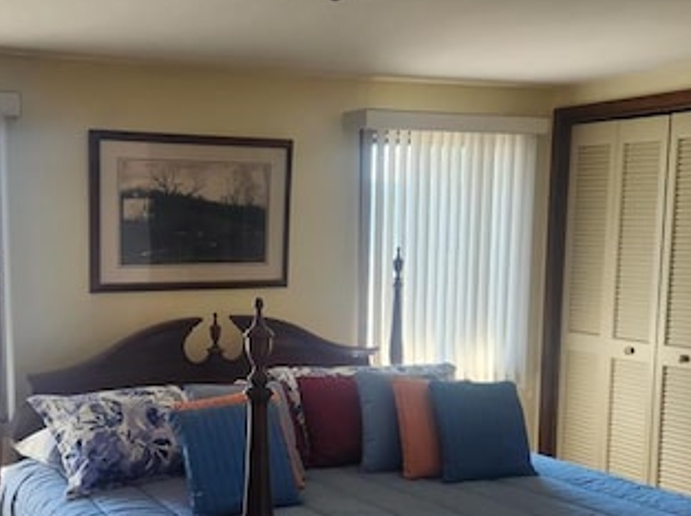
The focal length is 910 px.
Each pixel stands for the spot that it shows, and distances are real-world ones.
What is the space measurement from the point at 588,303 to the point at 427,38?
1.86 metres

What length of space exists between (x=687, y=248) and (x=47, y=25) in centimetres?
288

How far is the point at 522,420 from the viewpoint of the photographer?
11.2ft

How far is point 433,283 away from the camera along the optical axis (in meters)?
4.53

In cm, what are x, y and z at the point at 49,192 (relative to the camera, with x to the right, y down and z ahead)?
(-119, -27, 359)

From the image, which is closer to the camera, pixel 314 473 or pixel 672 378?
pixel 314 473

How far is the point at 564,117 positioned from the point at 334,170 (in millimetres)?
1263

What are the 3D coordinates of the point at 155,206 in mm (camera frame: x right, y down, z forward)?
(-805, -220, 3831)

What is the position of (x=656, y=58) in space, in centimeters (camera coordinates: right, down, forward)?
(125, -80, 407)

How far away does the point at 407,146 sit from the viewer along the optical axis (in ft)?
14.5

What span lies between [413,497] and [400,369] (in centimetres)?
87

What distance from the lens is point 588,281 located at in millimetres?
4752

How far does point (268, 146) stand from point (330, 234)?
51 cm

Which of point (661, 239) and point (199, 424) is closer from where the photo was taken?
point (199, 424)

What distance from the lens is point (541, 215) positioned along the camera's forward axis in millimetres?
4866

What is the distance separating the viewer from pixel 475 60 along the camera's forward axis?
158 inches

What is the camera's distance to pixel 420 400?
11.0 ft

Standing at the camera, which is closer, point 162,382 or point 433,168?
point 162,382

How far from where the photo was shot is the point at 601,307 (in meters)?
4.68

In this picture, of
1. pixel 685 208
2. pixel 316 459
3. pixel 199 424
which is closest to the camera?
pixel 199 424

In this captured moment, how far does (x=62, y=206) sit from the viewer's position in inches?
143

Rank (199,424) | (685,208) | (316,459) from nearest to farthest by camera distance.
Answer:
(199,424)
(316,459)
(685,208)

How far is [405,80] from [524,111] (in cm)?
71
